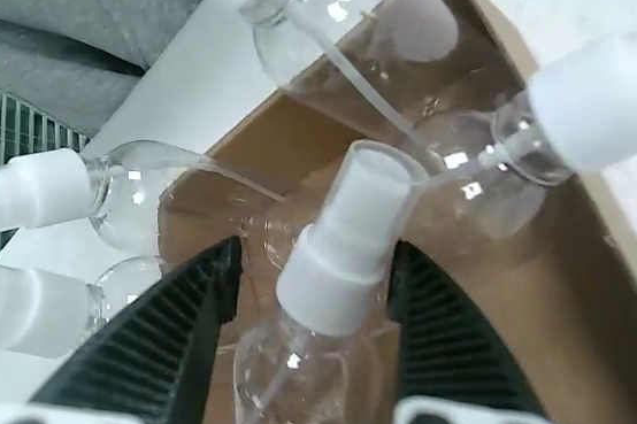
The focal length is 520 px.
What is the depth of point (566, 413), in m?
0.158
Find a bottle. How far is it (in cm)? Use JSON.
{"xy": [37, 313], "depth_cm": 14.7}
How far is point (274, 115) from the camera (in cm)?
22.0
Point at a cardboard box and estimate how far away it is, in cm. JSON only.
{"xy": [561, 308], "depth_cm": 16.7}
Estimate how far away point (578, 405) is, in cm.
15.6
